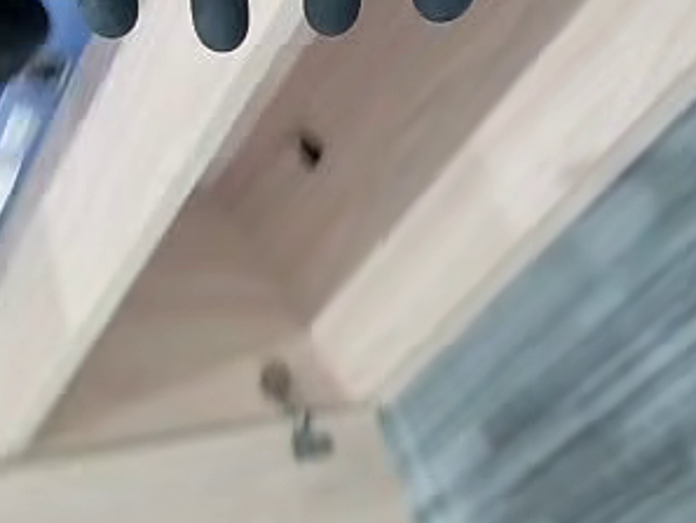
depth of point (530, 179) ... 68.7 centimetres
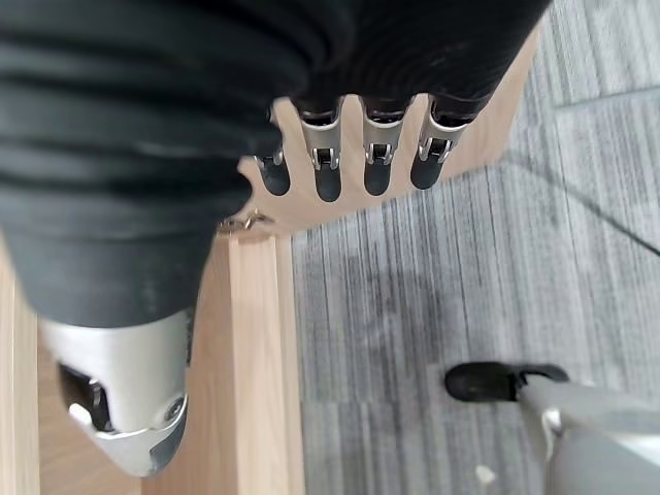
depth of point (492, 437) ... 54.8 centimetres
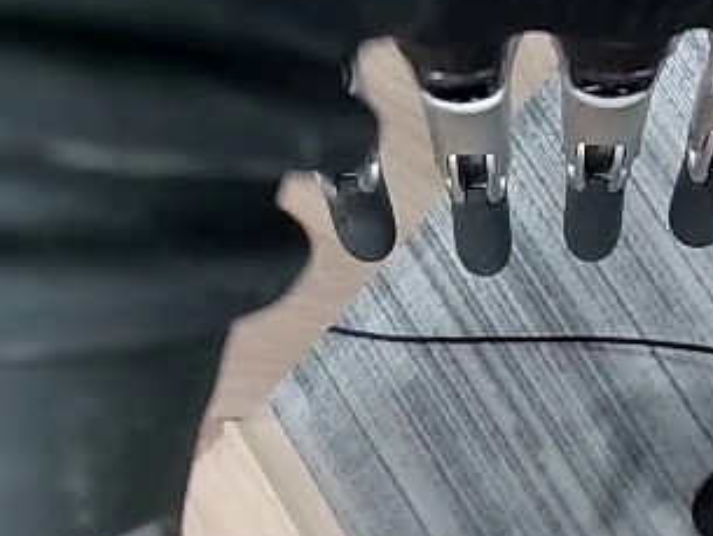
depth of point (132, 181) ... 5.0 centimetres
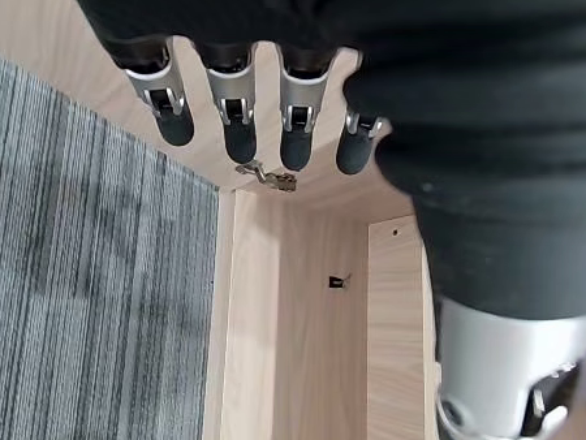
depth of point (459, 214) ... 6.7 centimetres
